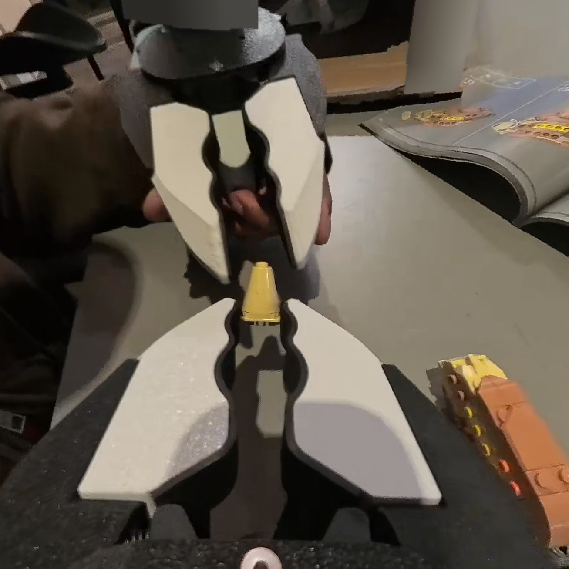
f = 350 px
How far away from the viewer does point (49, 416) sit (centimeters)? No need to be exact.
22 centimeters.

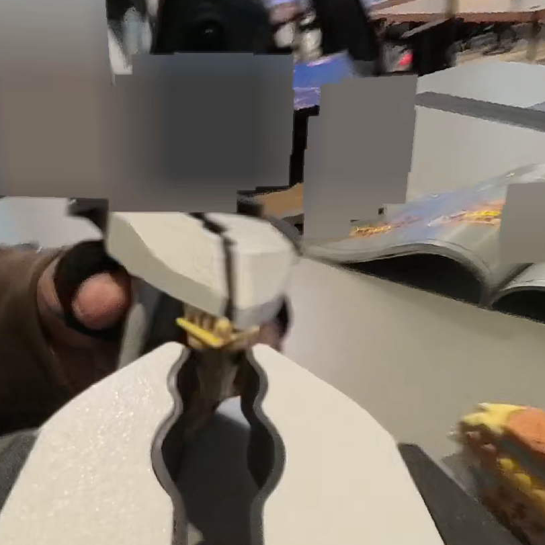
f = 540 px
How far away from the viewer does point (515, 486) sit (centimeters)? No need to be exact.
19 centimeters.

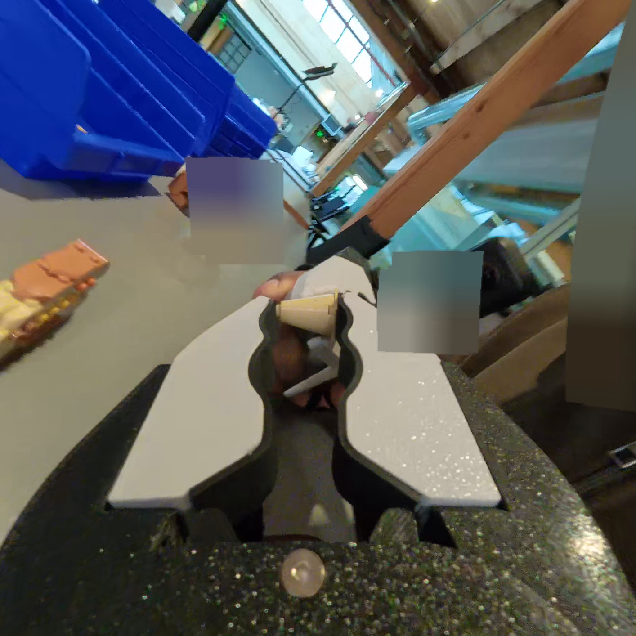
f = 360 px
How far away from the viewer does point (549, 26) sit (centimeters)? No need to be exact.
151 centimeters.

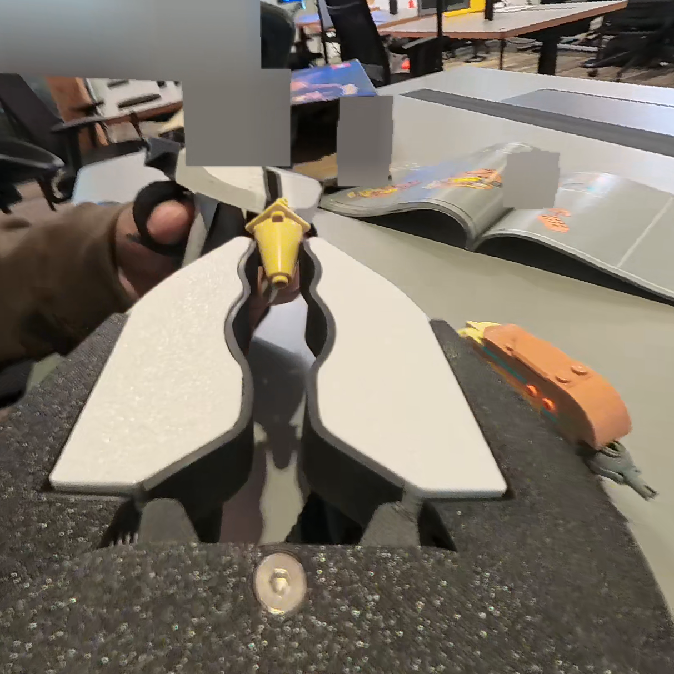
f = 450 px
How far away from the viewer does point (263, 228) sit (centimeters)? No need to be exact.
13 centimeters.

